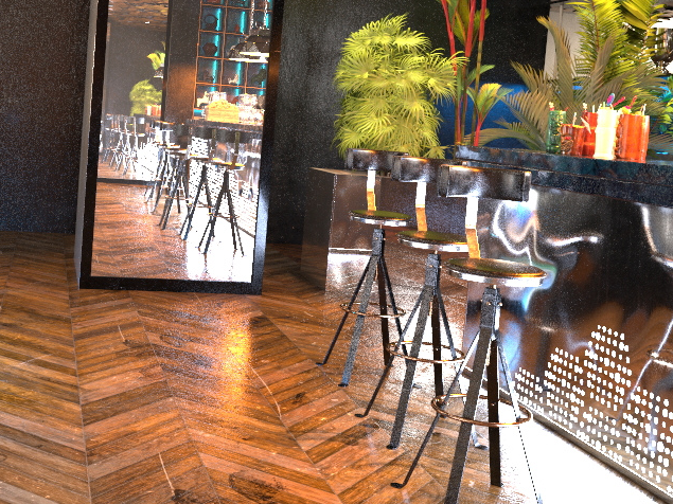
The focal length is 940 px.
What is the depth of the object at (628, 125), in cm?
409.2
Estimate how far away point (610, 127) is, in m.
3.97
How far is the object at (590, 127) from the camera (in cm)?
438.6
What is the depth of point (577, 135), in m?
4.18
